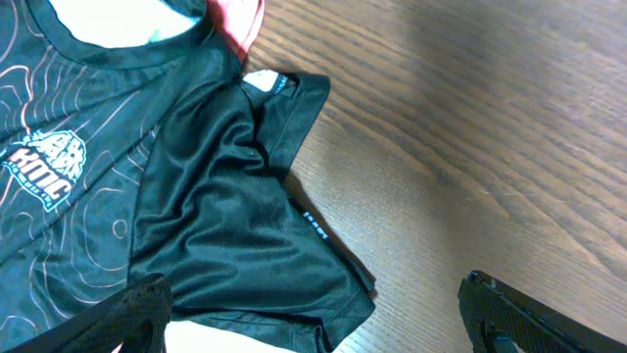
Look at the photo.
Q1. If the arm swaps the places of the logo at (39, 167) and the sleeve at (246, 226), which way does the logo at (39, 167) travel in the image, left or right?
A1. Right.

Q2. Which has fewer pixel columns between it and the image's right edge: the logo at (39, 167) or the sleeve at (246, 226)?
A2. The sleeve.

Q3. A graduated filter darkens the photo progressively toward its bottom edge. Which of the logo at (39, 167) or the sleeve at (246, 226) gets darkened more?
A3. The sleeve.

